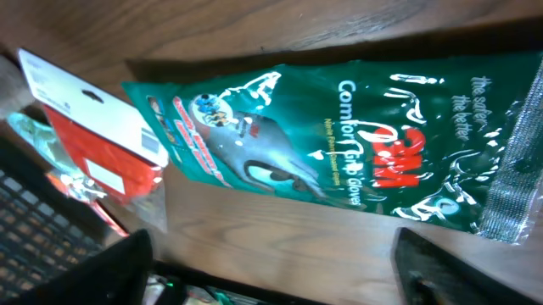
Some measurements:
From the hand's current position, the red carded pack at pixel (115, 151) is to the left.
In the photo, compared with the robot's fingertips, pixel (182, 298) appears lower.
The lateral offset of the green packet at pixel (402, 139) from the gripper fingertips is 81 mm to the right.
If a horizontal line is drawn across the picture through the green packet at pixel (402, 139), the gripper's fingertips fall below it.
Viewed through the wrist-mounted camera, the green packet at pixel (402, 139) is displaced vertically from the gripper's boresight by 8 mm up.
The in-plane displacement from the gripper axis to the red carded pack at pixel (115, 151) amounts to 191 mm to the left and 69 mm down.
